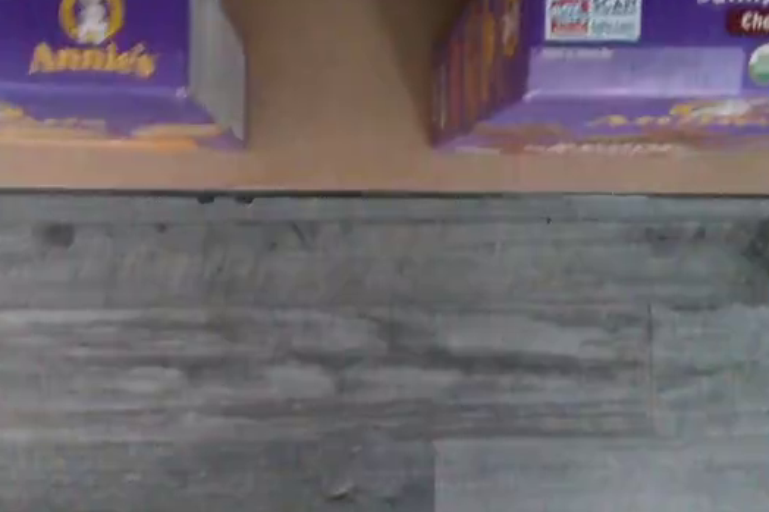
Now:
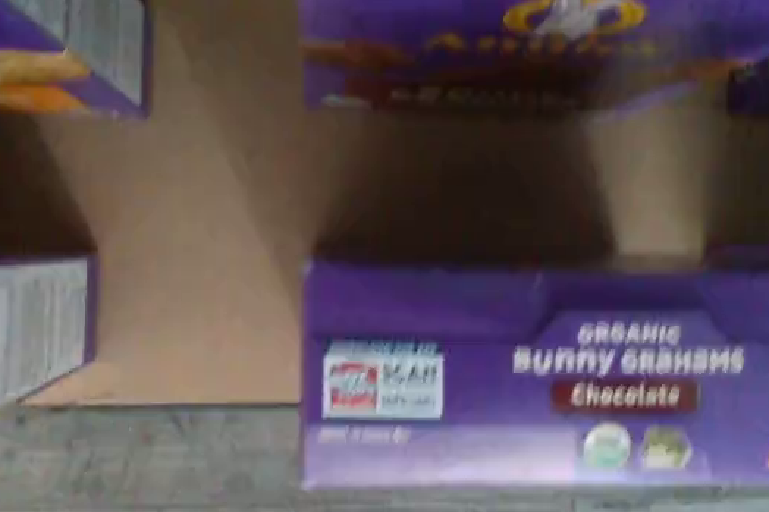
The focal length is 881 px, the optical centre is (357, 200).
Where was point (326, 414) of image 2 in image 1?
[547, 38]
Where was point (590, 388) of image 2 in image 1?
[756, 15]
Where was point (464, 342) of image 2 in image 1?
out of view
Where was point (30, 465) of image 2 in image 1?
[170, 267]
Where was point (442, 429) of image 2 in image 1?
[639, 48]
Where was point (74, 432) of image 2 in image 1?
[208, 237]
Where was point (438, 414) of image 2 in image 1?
[636, 37]
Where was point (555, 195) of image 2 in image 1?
hidden
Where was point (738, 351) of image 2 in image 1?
out of view
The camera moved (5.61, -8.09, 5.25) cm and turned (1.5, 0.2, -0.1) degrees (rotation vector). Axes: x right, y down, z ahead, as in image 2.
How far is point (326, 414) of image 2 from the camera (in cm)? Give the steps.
In image 1: (547, 38)
Lens distortion: small
With the camera's turn undone = (547, 38) rotated by (-1.5, -0.2, 0.1) degrees = (543, 62)
Shift in y = 62 - 414 = -352 px
Pixels from centre = 62 - 200 = -138 px
Depth = (focal length * move down - pixels from centre * move ahead) / shift = (881 * (-8.09) - (-138) * 5.25) / (-352) = (-7127.29 - (-724.5)) / (-352) = -6402.79 / (-352) = 18.2 cm
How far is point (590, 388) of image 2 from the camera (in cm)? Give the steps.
In image 1: (756, 15)
Lens distortion: small
With the camera's turn undone = (756, 15) rotated by (-1.5, -0.2, 0.1) degrees = (751, 40)
Shift in y = 40 - 388 = -348 px
Pixels from centre = 40 - 200 = -160 px
Depth = (focal length * move down - pixels from centre * move ahead) / shift = (881 * (-8.09) - (-160) * 5.25) / (-348) = (-7127.29 - (-840)) / (-348) = -6287.29 / (-348) = 18.1 cm
